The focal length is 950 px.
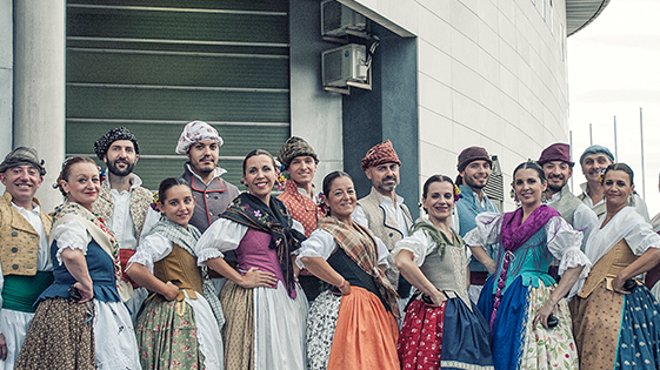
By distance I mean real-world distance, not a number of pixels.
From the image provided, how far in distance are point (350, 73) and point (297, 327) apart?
756 cm

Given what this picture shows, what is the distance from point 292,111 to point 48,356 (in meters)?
8.24

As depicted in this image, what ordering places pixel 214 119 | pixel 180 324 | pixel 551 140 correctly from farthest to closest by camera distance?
pixel 551 140 → pixel 214 119 → pixel 180 324

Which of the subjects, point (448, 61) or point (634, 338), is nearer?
point (634, 338)

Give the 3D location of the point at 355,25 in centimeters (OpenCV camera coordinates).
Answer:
(34, -206, 1226)

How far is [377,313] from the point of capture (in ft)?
16.7

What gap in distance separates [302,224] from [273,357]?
0.85 m

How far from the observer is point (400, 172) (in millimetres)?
12106

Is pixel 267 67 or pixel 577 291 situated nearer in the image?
pixel 577 291

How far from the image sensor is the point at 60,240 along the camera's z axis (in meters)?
4.70

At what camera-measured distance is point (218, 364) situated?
4.94 metres

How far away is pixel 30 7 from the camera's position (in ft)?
25.3

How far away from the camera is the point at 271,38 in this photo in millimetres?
12651

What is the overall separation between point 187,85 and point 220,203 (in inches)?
269

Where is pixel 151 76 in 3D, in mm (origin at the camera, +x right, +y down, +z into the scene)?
(-2251, -1366, 12219)

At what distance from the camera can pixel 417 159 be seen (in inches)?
476

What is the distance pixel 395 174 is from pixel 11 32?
3761 mm

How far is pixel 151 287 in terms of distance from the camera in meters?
4.90

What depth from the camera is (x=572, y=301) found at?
5.33 m

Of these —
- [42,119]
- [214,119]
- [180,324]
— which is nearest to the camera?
[180,324]

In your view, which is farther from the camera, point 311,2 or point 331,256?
point 311,2

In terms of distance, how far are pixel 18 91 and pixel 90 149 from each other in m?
4.38

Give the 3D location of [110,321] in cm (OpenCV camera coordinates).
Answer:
(-108, 67, 473)
